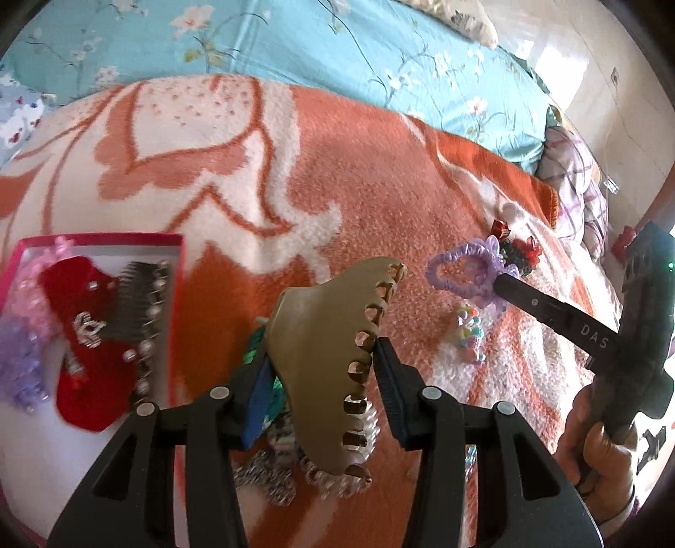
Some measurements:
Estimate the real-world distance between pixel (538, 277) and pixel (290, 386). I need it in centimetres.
Around 41.4 centimetres.

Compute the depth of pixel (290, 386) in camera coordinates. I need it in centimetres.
The depth is 9.9 centimetres.

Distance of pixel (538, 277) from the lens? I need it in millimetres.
That's 311 millimetres.

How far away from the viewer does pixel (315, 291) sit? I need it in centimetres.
The camera is 12.0 centimetres from pixel (315, 291).

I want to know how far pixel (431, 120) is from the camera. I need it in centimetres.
Its depth is about 43.8 centimetres.

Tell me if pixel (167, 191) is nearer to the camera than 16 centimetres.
no

